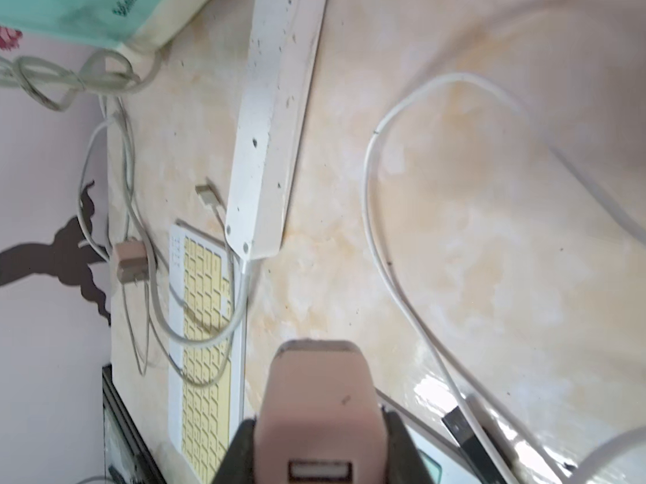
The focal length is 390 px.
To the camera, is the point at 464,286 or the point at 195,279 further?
the point at 195,279

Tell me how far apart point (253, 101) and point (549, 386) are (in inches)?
8.35

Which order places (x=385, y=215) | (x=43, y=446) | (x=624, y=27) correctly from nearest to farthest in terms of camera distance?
(x=624, y=27)
(x=385, y=215)
(x=43, y=446)

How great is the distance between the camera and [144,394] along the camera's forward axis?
1.826 ft

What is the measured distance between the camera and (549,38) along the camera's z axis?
0.484 ft

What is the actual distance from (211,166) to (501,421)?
0.939 ft

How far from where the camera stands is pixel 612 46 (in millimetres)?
134

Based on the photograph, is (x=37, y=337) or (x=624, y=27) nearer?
(x=624, y=27)

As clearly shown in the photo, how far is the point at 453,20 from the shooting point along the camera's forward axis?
17.3 cm

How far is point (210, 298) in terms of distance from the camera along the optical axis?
1.203 ft

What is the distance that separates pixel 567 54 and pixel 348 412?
14.5 centimetres

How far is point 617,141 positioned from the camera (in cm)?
13.6

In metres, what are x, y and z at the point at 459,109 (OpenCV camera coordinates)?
(0.062, -0.057, 0.176)

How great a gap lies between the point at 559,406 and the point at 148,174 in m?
0.461

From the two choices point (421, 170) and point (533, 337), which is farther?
point (421, 170)

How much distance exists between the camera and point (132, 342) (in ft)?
1.865

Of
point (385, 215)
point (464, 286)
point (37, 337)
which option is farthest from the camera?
point (37, 337)

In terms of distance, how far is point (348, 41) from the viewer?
0.219 m

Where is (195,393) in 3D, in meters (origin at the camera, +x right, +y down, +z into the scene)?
(-0.134, 0.146, 0.411)

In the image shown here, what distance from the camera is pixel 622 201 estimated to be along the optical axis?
13.8cm

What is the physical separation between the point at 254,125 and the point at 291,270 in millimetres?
96

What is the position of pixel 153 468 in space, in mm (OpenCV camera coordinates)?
(-235, 290, 548)

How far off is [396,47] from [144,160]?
387mm
